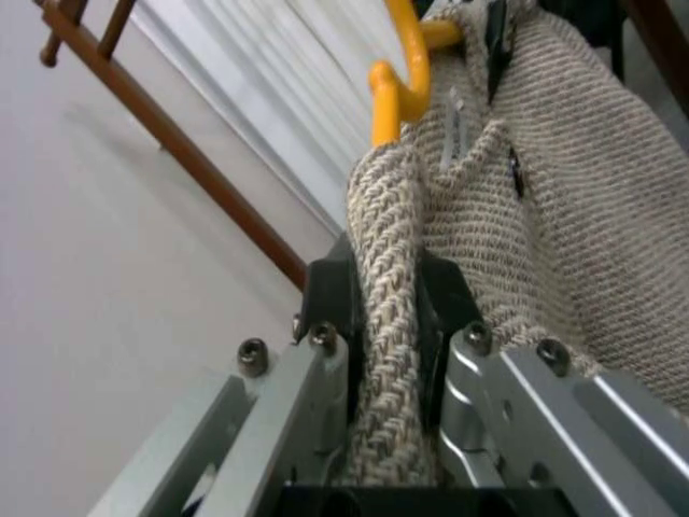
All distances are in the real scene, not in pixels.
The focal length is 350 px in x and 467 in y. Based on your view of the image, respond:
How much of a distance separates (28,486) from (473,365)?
580 mm

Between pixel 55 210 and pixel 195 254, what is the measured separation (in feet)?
0.829

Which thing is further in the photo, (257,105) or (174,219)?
(257,105)

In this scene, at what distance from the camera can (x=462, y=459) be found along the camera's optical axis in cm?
9.3

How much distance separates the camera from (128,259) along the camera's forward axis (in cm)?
66.3

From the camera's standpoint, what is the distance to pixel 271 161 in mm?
1154

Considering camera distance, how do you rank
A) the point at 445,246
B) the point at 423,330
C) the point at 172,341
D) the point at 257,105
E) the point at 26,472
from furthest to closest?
1. the point at 257,105
2. the point at 172,341
3. the point at 26,472
4. the point at 445,246
5. the point at 423,330

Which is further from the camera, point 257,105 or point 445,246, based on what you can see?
point 257,105

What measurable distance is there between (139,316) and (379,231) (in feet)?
2.091

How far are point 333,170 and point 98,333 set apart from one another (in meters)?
0.760

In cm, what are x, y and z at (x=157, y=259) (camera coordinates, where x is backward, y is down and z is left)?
(-70.9, -0.2, 37.5)

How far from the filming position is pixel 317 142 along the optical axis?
1.122 meters

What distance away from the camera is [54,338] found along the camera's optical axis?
1.708ft

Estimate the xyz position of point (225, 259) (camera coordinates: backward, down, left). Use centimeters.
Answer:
(-84.2, -0.3, 28.0)

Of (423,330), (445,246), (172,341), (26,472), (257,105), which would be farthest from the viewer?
(257,105)

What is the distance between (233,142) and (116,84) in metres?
0.472

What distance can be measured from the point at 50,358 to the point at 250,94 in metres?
0.771

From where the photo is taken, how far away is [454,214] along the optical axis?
0.533 feet

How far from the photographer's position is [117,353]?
0.571 meters

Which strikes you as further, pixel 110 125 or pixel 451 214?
pixel 110 125

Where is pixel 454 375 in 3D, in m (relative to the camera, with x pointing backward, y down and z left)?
(-0.091, 0.022, -0.030)

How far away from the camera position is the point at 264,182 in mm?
1120

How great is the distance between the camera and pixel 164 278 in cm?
69.8
